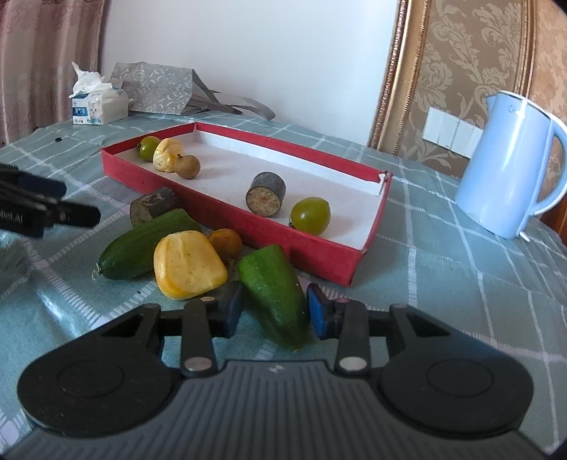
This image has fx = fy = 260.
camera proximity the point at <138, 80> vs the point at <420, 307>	The point at <420, 307>
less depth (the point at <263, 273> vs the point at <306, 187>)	The point at <263, 273>
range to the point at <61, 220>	14.0 centimetres
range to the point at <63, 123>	49.3 centimetres
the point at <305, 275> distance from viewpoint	19.7 centimetres
